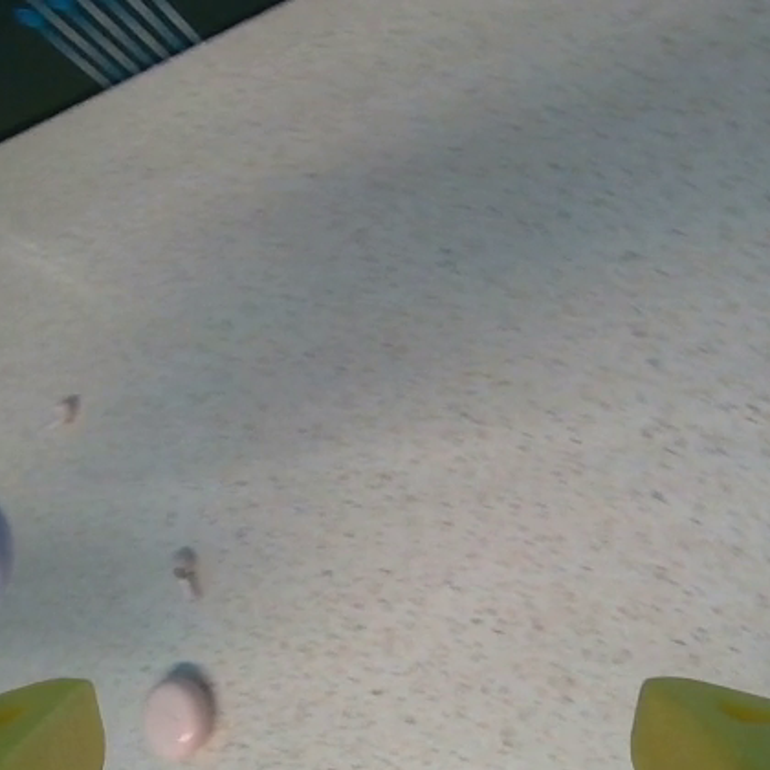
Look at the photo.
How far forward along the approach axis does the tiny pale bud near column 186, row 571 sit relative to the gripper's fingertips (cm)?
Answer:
32.7
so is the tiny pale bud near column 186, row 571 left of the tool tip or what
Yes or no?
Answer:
Yes
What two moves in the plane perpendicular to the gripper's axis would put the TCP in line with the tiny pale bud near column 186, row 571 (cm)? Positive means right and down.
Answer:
[-11.6, 21.6]
